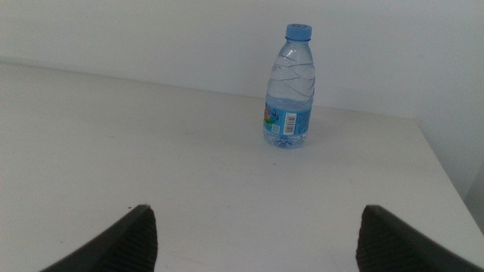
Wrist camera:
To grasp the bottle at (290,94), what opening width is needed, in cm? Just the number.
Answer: 6.2
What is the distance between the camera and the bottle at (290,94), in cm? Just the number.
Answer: 45.5
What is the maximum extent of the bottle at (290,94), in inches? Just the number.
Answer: 6.7
